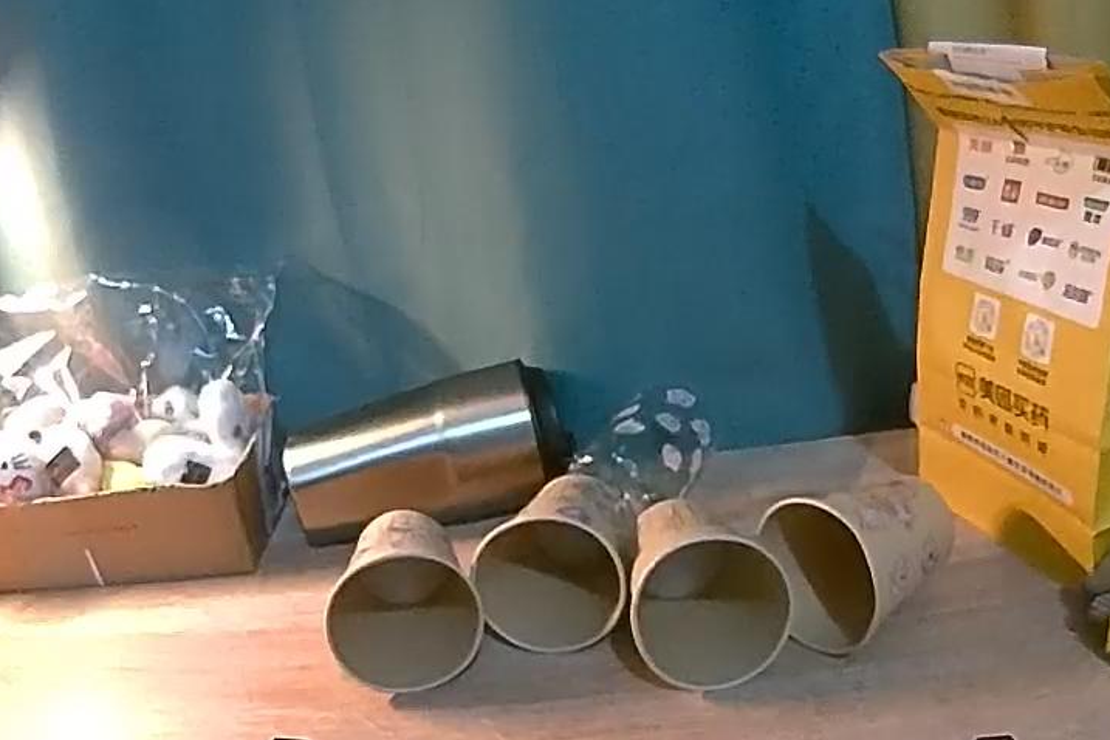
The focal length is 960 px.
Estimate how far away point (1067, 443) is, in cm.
42.2
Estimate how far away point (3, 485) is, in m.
0.495
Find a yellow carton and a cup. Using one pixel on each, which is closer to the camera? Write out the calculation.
Yellow carton: pixel (1062, 339), depth: about 41.1 cm
Cup: pixel (401, 604), depth: about 46.1 cm
Depths: 41.1 < 46.1
Closer to the camera: yellow carton
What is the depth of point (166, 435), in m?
0.553
